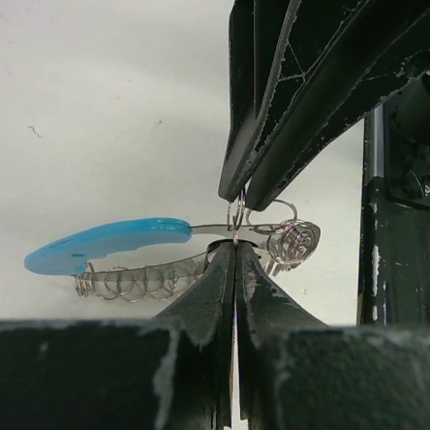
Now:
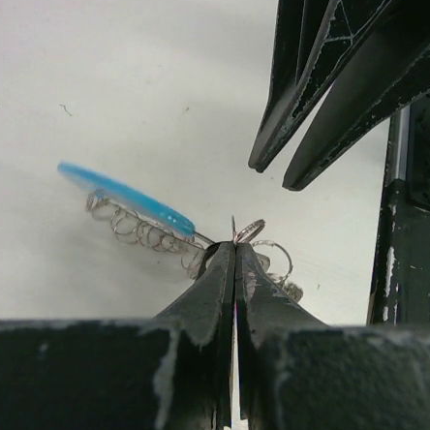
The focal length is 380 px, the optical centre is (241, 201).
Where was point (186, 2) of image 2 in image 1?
[152, 16]
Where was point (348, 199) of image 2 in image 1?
[328, 201]
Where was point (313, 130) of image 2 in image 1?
moved
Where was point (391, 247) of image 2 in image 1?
[375, 245]
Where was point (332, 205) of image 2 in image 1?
[313, 208]
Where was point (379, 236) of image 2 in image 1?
[362, 235]
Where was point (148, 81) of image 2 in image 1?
[118, 97]
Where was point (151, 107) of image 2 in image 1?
[123, 123]
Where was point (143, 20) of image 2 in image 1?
[110, 36]
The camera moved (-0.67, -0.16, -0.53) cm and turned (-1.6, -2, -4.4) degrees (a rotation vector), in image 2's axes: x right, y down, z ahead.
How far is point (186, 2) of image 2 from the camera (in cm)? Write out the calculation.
In image 1: (152, 16)
Lens distortion: small
Without the rotation = (152, 16) rotated by (1.6, 2, 4.4) degrees = (180, -2)
Shift in x = 180 − 186 = -6 px, too small to triangulate
Depth by eye ≈ 44.5 cm
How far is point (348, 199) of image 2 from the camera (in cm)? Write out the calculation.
In image 1: (328, 201)
Lens distortion: small
Without the rotation = (328, 201) rotated by (1.6, 2, 4.4) degrees = (342, 198)
Shift in x = 342 − 348 = -6 px, too small to triangulate
Depth by eye ≈ 35.4 cm
